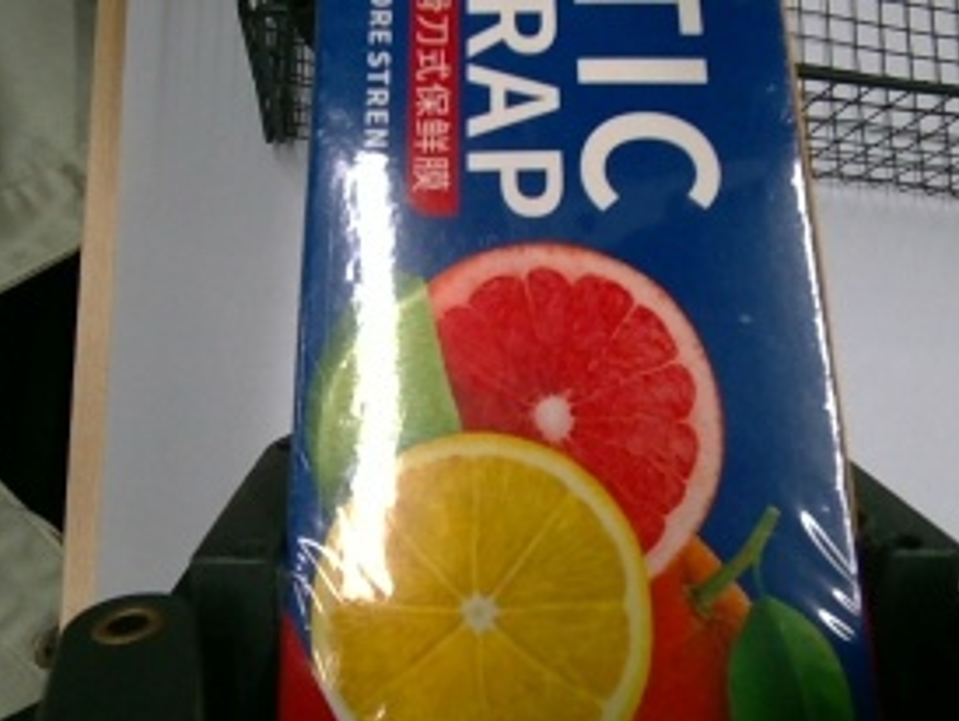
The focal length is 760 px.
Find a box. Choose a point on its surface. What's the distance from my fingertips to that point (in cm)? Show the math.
Where the fingertips would meet: at (531, 464), depth: about 11.2 cm
Box: at (579, 635), depth: about 6.8 cm
Forward = object depth - fingertip depth = 6.8 - 11.2 = -4.4 cm
Right of the fingertips: about 0.1 cm
Down from the fingertips: about 1.3 cm
Total distance = sqrt(forward^2 + right^2 + down^2) = sqrt((-4.4)^2 + 0.1^2 + 1.3^2) = 4.6 cm
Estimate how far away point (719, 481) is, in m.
0.072
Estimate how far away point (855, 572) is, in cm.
7.0
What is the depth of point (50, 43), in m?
0.339
